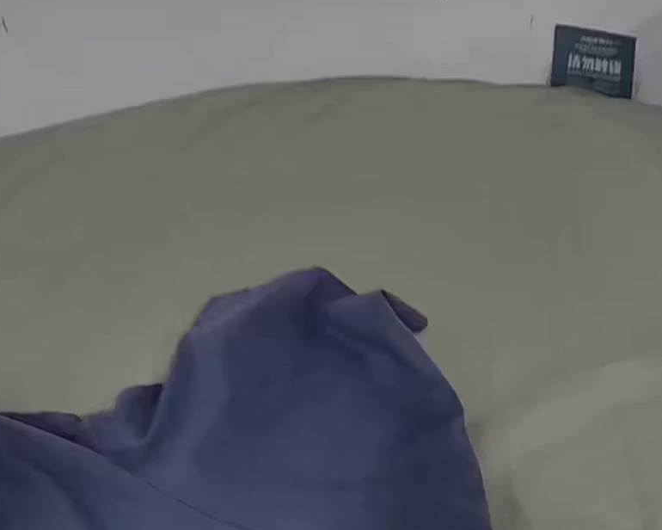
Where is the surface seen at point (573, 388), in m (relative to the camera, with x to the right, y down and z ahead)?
(0.134, 0.063, 0.241)

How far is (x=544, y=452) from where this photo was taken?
8.33 inches

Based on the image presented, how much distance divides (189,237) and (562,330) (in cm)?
30.2

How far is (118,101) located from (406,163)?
2.605ft

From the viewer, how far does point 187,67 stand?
3.175ft

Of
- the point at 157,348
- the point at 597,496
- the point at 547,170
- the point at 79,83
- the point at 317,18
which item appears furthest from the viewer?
the point at 79,83

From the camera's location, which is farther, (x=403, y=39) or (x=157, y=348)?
(x=403, y=39)

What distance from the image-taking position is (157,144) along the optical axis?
2.199 feet

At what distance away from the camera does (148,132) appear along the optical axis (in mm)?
743

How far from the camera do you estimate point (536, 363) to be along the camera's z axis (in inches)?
10.22

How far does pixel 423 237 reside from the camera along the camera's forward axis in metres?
0.38

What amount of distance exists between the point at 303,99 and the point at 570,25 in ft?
1.78

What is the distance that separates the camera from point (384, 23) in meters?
0.89

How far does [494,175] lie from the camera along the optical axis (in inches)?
18.69

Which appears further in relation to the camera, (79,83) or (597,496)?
(79,83)

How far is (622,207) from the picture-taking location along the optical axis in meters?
0.41

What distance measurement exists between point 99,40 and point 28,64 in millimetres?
204

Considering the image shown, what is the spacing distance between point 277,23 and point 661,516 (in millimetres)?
982

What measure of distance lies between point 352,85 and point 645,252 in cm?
63.6

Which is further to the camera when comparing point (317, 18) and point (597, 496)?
point (317, 18)

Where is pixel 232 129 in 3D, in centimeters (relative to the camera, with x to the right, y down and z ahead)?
(-13.7, -19.4, 67.6)

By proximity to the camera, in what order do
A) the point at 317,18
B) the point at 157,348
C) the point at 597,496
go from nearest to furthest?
the point at 597,496
the point at 157,348
the point at 317,18

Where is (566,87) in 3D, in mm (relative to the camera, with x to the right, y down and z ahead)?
(455, -378, 883)
